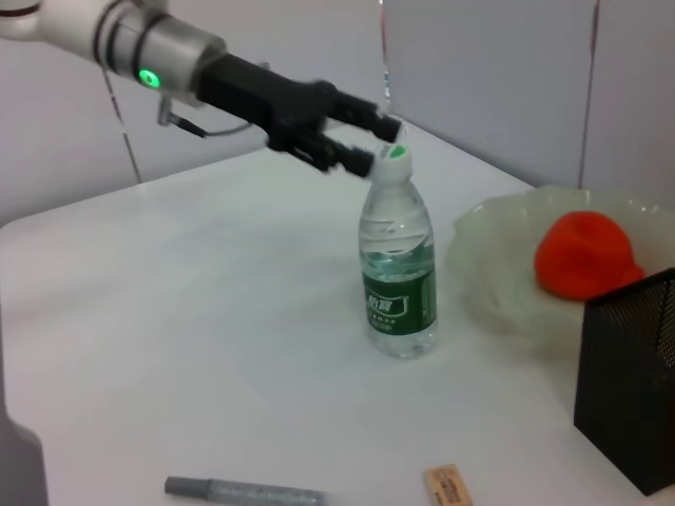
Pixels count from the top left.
Please report the distance between the lens and point (602, 284). Give it in mm. -> 558 mm
Compare the depth of point (171, 44) and point (404, 17). Which is farther? -> point (404, 17)
What's the camera depth reading for point (232, 319) (mm)? -> 616 mm
Please report the distance between the lens and point (496, 159). Give it in mm. -> 840 mm
Tell me how far into the scene point (490, 444) sits, measured from the camera. Give it in mm. -> 457 mm
